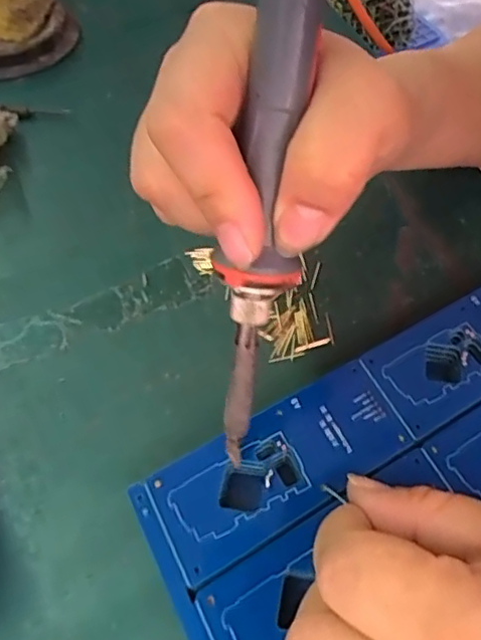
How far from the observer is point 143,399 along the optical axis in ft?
0.819

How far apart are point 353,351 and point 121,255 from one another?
120mm

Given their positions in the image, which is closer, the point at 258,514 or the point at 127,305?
the point at 258,514

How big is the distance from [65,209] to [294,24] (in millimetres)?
189

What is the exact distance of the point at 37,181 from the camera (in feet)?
1.036

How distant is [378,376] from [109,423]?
107 mm

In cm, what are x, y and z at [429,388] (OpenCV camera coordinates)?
(7.3, 2.6, 22.2)

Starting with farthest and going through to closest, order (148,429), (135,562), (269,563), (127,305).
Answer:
(127,305) > (148,429) > (135,562) > (269,563)

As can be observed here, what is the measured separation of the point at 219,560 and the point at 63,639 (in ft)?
0.182

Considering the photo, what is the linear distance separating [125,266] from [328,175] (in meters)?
0.158

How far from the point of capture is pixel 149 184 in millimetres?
169

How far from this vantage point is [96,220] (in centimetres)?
30.1

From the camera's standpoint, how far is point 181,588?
20.1cm

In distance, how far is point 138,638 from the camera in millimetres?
209

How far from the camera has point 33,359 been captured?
0.262 meters

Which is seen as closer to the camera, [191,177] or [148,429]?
[191,177]

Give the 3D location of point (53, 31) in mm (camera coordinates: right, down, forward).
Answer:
(-111, -176, 355)

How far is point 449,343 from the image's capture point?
0.232 metres

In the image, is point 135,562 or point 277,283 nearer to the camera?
point 277,283

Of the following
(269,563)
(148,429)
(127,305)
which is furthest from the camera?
(127,305)

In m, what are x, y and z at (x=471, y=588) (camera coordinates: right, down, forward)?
(0.053, 0.060, 0.134)

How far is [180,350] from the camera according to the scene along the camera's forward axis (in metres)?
0.259

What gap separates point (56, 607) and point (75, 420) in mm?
63
